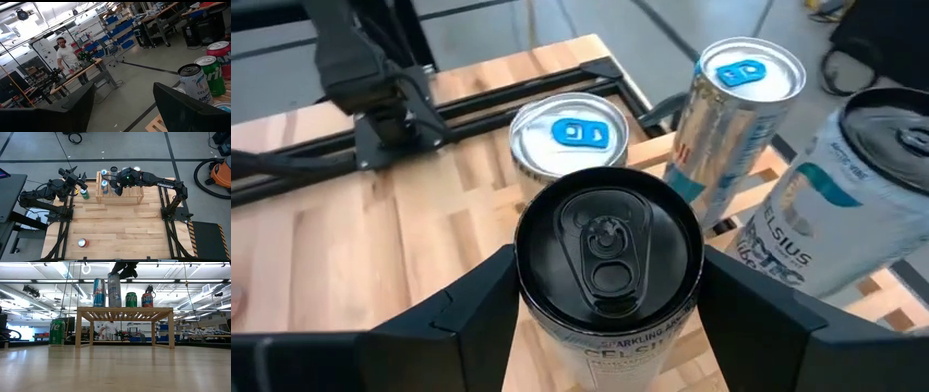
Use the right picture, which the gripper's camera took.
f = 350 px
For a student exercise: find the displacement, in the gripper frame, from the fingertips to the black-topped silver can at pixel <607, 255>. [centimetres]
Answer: 0.2 cm left, 0.8 cm up and 1.3 cm back
